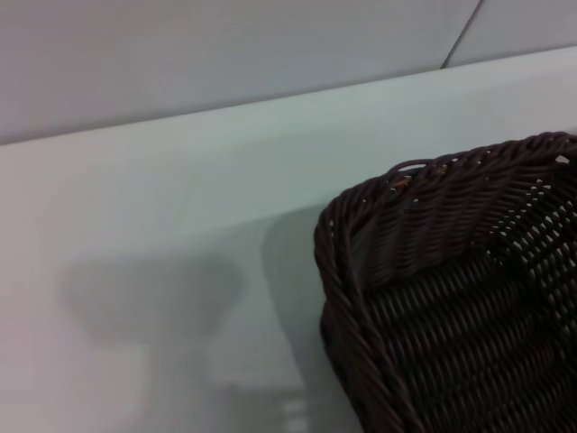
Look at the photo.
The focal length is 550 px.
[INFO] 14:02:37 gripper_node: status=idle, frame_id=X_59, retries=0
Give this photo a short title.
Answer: Dark woven basket on white surface
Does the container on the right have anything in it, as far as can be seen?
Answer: No, it looks empty
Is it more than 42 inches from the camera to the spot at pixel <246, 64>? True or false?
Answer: False.
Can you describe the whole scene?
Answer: A dark brown woven basket sits at the right side of a smooth white surface, partly cut off by the edge of the photo. Soft grey shadows fall on the surface to its left, and a pale panel or wall runs along the top.
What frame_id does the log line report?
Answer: The log line reports a frame_id of X_59.
